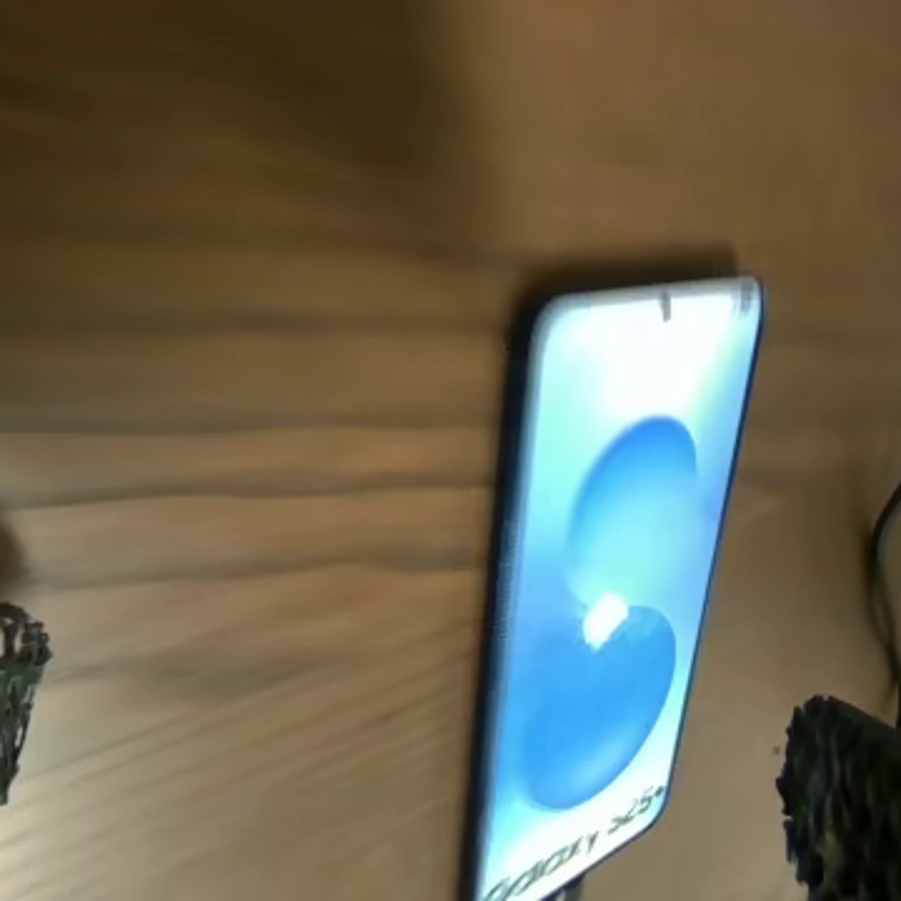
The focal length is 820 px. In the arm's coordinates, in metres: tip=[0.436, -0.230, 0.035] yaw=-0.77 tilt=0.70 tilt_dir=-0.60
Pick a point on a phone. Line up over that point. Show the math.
Phone: pixel (631, 354)
Where the gripper would land: (209, 592)
Gap right in the picture ≈ 0.091 m
Gap up in the picture ≈ 0.027 m
Picture right, in the arm's axes = (cos(yaw), sin(yaw)) = (cos(-0.77), sin(-0.77)) = (0.718, -0.696)
Picture up, in the arm's axes = (-sin(yaw), cos(yaw)) = (0.696, 0.718)
Move = gap right × picture right + gap up × picture up = 0.091 × (0.718, -0.696) + 0.027 × (0.696, 0.718) = (0.084, -0.044) m
Goal = tip + move = (0.436, -0.230) + (0.084, -0.044) = (0.520, -0.274) m
Distance to move = √(0.084² + (-0.044)²) = 0.095 m
Lined up before the move (within 0.02 m)? 0.095 ≥ 0.02, so no
